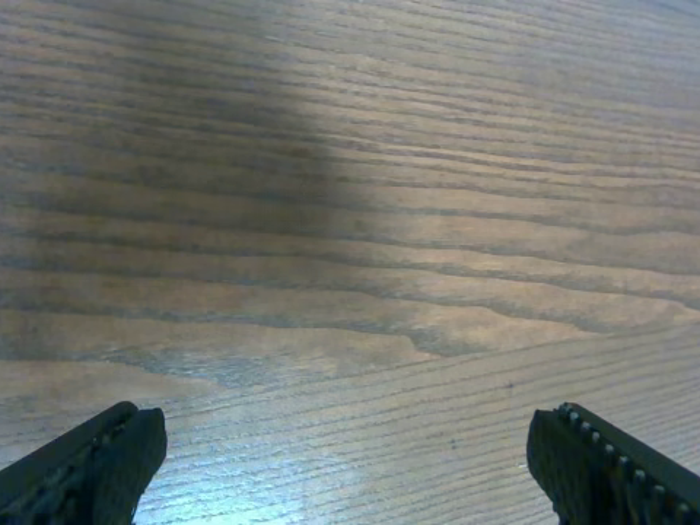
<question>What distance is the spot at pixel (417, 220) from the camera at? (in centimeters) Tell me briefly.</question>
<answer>Depth: 20.8cm.</answer>
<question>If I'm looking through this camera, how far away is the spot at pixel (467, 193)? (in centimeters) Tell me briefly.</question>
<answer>Close to 22.0cm.</answer>
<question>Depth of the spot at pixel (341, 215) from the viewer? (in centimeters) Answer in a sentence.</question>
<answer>The camera is 19.4cm from the spot at pixel (341, 215).</answer>
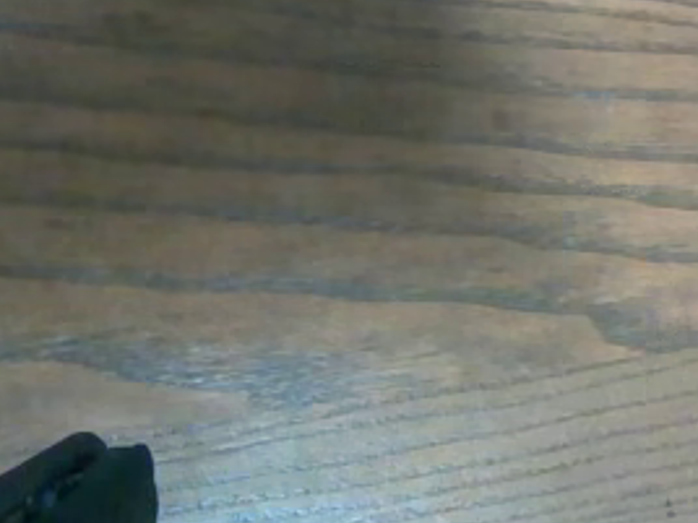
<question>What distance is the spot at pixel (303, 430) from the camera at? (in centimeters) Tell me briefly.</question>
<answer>Depth: 17.7cm.</answer>
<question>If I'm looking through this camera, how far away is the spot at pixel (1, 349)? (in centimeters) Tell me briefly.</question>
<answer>Close to 16.5cm.</answer>
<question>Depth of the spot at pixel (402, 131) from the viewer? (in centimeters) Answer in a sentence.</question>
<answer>The camera is 18.5cm from the spot at pixel (402, 131).</answer>
